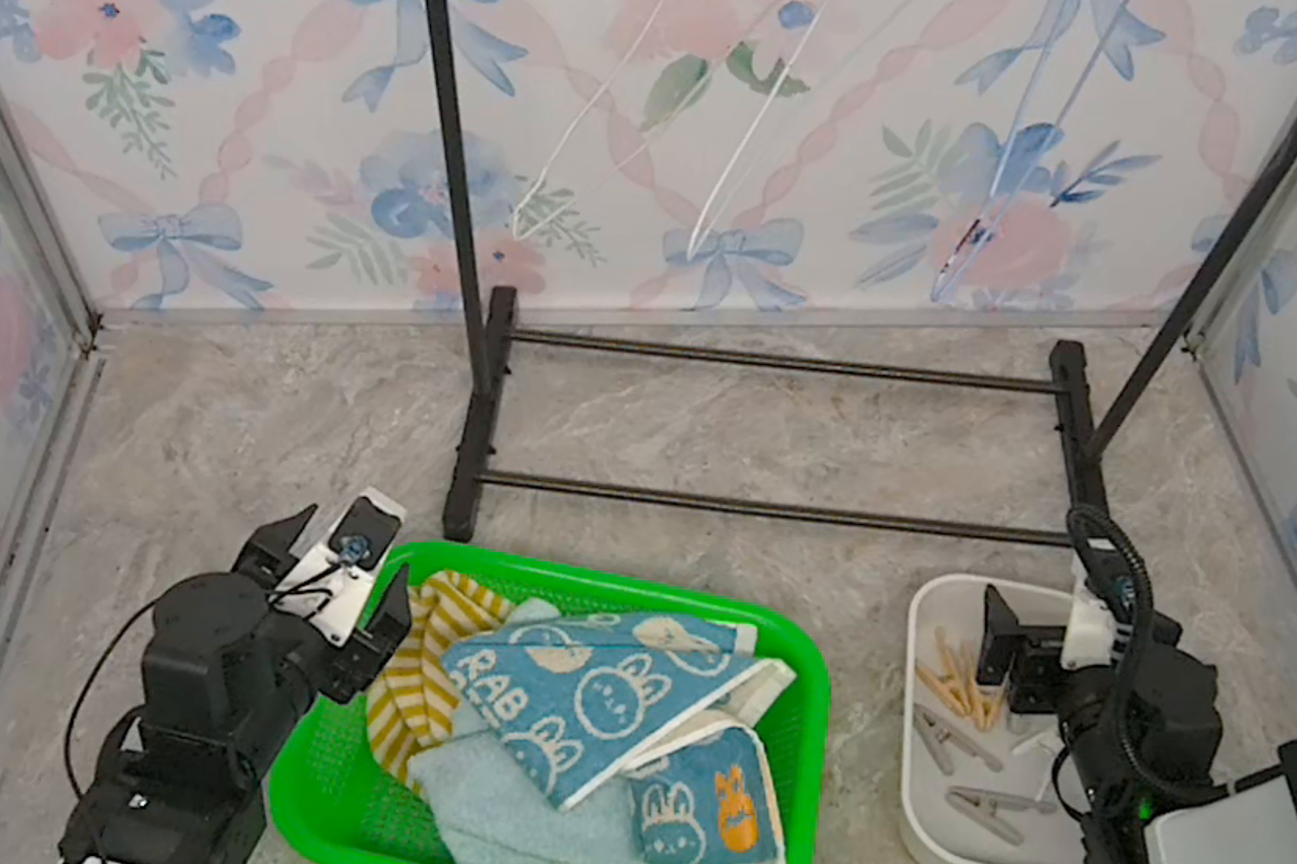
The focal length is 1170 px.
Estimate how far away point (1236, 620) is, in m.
1.01
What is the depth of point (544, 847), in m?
0.81
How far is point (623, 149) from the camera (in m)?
1.12
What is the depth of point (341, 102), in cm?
107.6
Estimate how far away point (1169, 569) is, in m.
1.04
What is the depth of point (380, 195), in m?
1.16
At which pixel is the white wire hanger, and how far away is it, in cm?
(761, 256), 121.8 cm
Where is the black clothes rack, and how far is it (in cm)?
(472, 483), 108.4 cm
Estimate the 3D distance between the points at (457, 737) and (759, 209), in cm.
61.0
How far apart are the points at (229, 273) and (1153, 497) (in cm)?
94.2
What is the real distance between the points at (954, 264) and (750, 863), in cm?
69.5
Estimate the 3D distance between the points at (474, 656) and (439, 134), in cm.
39.7
